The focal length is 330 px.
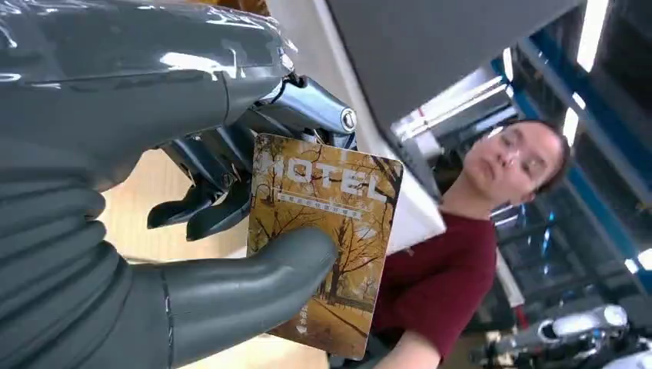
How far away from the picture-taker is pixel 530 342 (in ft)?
4.956

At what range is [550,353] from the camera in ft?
4.894

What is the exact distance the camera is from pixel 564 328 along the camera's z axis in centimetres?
145.7

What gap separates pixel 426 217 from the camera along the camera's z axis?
44.0cm

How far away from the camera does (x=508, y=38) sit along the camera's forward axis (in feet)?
1.077
